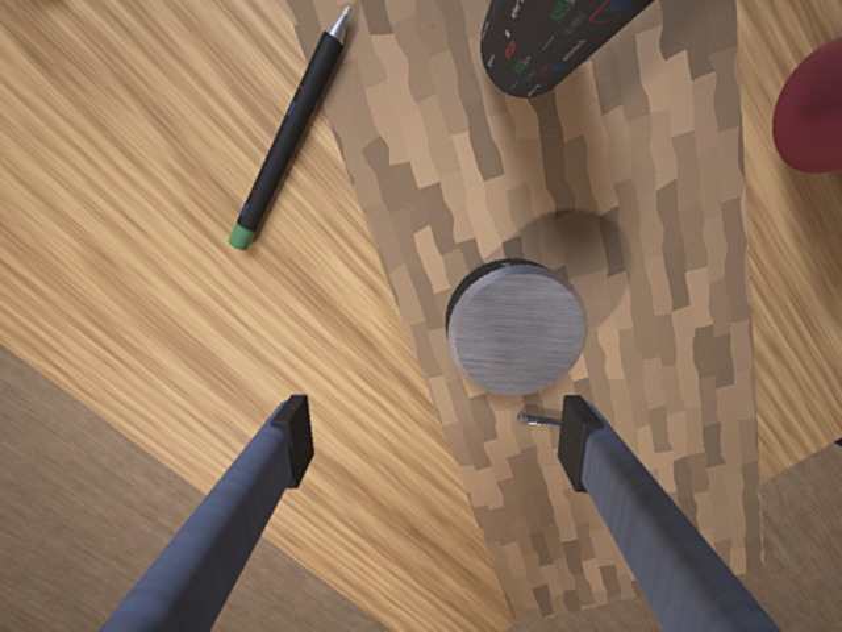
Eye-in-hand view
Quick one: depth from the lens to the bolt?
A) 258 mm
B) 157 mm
A) 258 mm
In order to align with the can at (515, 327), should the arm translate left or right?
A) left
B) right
B) right
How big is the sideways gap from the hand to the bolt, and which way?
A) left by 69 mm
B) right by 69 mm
B) right by 69 mm
